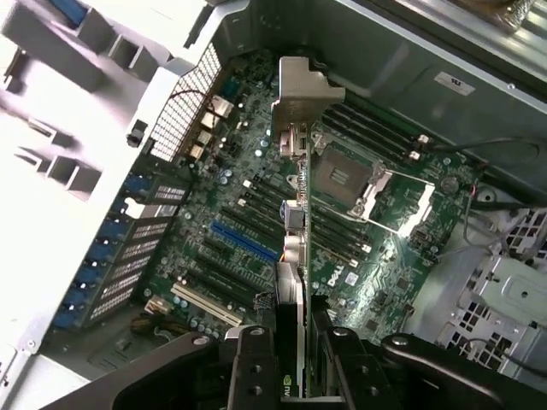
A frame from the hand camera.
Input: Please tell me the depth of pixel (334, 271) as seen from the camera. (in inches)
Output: 15.0 in
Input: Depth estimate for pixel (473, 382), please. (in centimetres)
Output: 8.1 cm
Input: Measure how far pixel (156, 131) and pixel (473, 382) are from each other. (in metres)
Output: 0.267 m
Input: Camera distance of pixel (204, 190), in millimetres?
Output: 384 mm
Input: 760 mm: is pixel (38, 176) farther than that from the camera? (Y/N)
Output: N
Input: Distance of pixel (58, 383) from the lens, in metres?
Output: 0.241 m
